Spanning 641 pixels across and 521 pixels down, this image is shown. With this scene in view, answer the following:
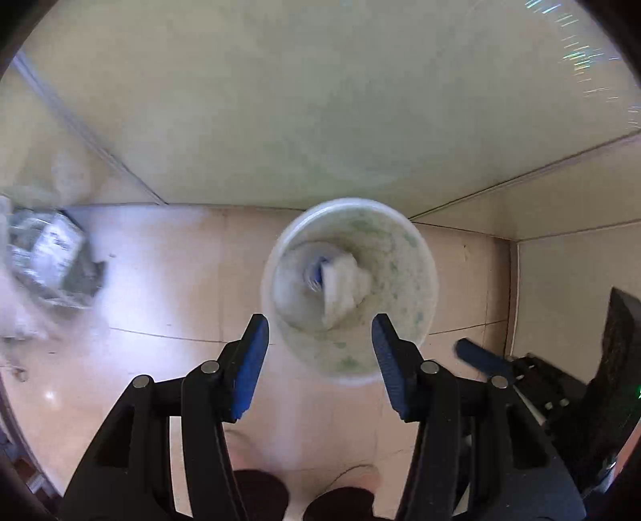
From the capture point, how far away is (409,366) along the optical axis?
3.07 inches

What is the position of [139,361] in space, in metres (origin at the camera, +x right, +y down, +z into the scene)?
(-0.275, 0.155, 0.274)

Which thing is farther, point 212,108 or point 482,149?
point 482,149

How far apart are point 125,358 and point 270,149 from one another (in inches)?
14.31

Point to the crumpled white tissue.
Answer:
[339,280]

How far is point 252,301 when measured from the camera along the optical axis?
0.320m

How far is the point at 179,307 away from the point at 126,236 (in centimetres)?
13.6

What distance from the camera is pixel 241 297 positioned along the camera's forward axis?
318 millimetres

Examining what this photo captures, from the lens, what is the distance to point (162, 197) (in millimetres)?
296

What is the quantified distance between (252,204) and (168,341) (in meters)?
0.231

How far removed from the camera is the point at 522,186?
0.217 metres

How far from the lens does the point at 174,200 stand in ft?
0.973

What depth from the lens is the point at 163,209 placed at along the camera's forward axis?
0.964ft

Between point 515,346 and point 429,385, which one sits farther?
point 515,346

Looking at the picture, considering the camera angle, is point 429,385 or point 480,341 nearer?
point 429,385

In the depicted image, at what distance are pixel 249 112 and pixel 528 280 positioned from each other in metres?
0.560

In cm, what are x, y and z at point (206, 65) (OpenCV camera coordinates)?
(-6.9, -11.7, 10.3)

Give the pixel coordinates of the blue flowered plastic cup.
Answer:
(317, 272)

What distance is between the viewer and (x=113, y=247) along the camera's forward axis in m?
0.272
